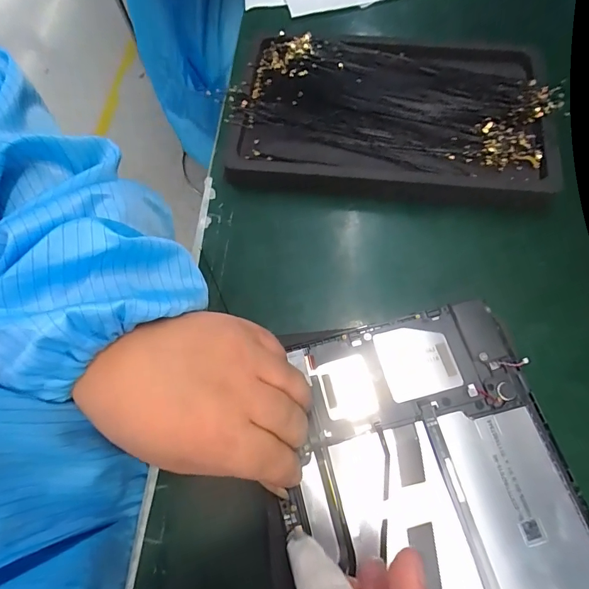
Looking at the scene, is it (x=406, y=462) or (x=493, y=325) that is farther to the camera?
(x=493, y=325)

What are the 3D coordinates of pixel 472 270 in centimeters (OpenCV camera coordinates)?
(12.8, -1.7, 29.1)

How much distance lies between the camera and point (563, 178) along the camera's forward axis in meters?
0.292

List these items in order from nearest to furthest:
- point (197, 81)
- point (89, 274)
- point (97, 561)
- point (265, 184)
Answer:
point (89, 274) < point (97, 561) < point (265, 184) < point (197, 81)

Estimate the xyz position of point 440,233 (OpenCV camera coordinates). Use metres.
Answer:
(0.107, -0.045, 0.295)

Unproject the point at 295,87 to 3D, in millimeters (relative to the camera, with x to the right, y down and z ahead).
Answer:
(1, -174, 340)

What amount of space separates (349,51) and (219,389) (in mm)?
319

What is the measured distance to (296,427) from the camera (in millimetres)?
194

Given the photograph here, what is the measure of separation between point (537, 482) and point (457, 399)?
0.054 metres

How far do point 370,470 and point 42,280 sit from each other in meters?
0.185

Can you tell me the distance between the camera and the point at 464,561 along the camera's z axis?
0.652ft

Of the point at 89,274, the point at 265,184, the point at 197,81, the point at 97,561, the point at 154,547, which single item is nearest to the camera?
the point at 89,274

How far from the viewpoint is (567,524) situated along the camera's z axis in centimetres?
20.1

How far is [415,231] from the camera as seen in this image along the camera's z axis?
294mm

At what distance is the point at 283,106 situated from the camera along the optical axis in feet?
1.092

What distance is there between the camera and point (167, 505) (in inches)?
9.58

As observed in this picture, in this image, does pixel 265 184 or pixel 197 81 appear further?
pixel 197 81

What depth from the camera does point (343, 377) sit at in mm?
238

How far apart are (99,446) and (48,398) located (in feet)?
0.128

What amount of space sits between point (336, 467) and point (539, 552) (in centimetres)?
10.4

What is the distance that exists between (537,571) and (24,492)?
24.4 centimetres

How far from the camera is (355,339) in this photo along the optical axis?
24.5 centimetres
